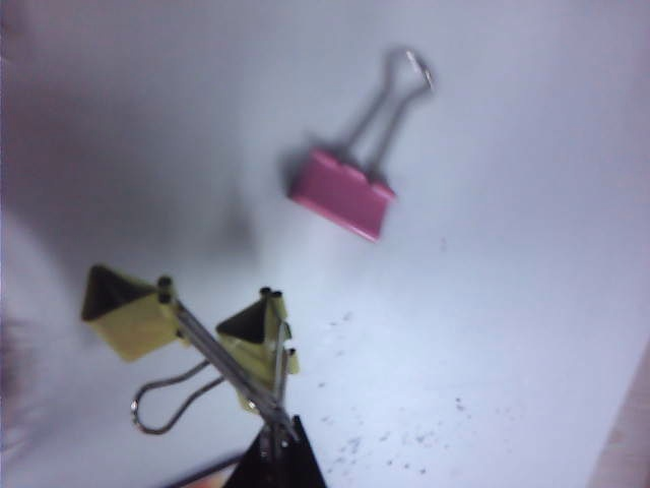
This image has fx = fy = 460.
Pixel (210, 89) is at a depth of 11.7 cm.
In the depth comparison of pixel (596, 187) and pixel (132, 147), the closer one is pixel (132, 147).
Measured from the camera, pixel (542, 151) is 13.8 cm away.
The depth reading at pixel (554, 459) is 17.7 cm.
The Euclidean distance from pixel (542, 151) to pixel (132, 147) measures 11.5 cm.
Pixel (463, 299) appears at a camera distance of 14.8 cm.
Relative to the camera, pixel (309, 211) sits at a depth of 13.0 cm.
